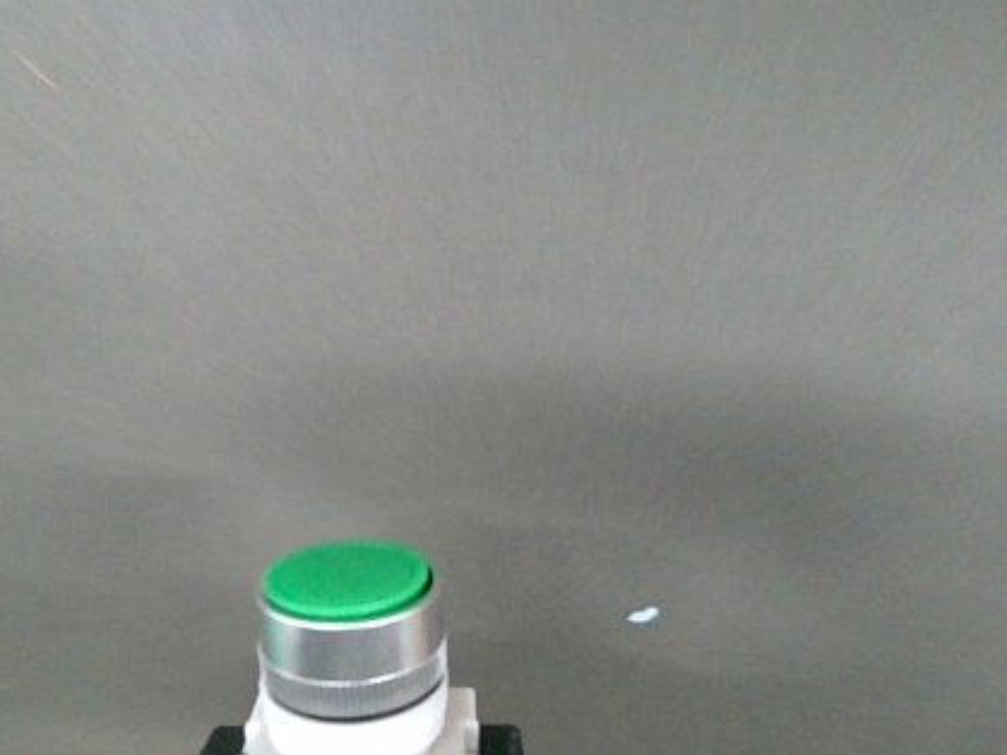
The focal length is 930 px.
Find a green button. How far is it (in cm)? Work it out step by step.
Location: (335, 578)
Edges: (263, 580), (428, 580)
Size in the image = 428 - 263 = 165 px
Actual size ≈ 2.5 cm
Depth = focal length * actual size / size in the image = 930 * 2.5 / 165 = 14.1 cm
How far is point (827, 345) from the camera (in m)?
0.202
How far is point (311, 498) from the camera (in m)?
0.213
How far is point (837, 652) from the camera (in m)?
0.221
